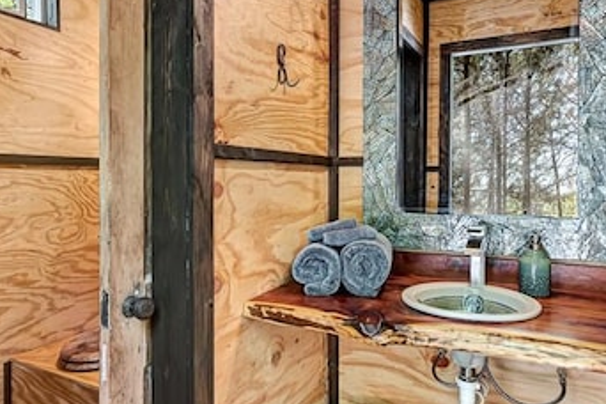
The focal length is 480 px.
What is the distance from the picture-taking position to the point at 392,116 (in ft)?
5.57

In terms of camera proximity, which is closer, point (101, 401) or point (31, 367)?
point (101, 401)

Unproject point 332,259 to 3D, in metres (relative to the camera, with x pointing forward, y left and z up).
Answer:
(1.43, -0.09, -0.17)

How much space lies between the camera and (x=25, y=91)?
2.00 meters

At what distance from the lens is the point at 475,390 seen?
1398 millimetres

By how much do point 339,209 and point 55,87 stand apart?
1.42m

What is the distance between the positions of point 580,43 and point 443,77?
16.3 inches

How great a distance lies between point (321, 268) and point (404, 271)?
41cm

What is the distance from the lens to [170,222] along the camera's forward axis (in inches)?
45.4

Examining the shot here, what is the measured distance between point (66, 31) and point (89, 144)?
1.75 feet

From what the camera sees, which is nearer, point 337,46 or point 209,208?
point 209,208

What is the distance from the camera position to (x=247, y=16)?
1308mm

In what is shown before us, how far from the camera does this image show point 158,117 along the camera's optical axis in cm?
116

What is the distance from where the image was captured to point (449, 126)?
1.66 m

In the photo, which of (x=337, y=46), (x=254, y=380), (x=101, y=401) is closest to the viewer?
(x=101, y=401)

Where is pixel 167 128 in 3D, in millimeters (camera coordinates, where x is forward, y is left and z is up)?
(1149, 331, 180)

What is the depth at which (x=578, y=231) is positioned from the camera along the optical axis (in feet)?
4.85

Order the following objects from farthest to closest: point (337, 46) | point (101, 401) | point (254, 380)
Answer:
point (337, 46) > point (254, 380) > point (101, 401)

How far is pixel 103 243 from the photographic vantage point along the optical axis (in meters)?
1.07

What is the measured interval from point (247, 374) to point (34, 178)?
135 cm

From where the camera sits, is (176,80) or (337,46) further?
(337,46)

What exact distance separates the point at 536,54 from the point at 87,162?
6.48ft

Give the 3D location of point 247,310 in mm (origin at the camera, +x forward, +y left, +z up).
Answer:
(1345, 158, -303)
